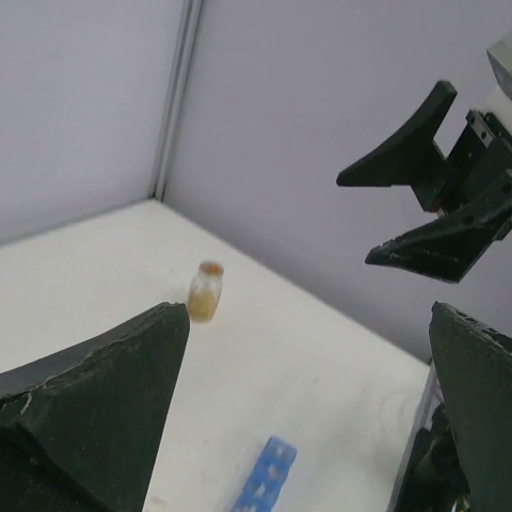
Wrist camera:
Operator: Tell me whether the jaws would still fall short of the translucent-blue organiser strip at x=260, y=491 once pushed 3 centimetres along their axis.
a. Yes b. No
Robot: b. No
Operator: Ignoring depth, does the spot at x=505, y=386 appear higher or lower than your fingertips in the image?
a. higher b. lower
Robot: b. lower
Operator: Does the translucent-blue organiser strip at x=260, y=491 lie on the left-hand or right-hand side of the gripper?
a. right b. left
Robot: b. left
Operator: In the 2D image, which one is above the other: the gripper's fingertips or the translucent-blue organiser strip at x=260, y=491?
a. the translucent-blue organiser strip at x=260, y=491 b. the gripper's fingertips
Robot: b. the gripper's fingertips
